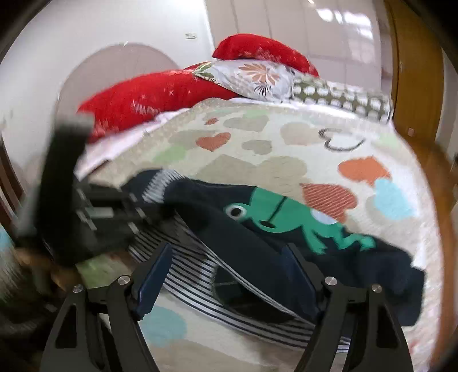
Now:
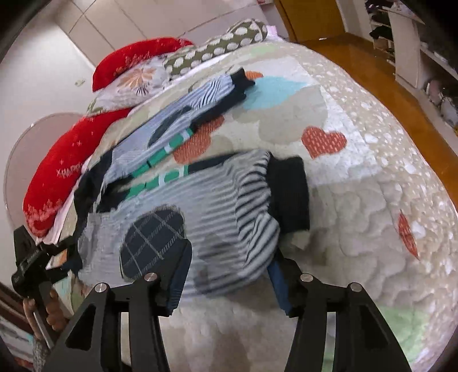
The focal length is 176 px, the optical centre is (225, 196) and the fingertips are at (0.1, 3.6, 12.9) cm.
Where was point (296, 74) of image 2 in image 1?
[410, 197]
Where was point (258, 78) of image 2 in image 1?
[386, 178]
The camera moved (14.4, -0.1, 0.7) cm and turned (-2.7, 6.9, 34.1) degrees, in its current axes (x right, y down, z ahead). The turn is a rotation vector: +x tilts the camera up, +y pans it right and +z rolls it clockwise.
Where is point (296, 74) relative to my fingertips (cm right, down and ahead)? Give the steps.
In image 1: (410, 197)
Lens distortion: too large to triangulate
Depth ≈ 20.1 cm
Right of the camera ≈ 10.5 cm
Down from the camera ≈ -18.4 cm
From the fingertips = (right, down, depth) - fingertips = (10.5, -18.4, 20.1) - (0.1, 3.6, 12.9) = (10.4, -22.0, 7.2) cm
Is that point where the fingertips would close? no
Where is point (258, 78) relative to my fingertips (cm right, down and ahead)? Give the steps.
In image 1: (386, 178)
Lens distortion: too large to triangulate
Depth ≈ 23.3 cm
Right of the camera ≈ 5.1 cm
Down from the camera ≈ -19.0 cm
From the fingertips = (right, down, depth) - fingertips = (5.1, -19.0, 23.3) - (0.1, 3.6, 12.9) = (5.0, -22.6, 10.4) cm
Is that point where the fingertips would close? no
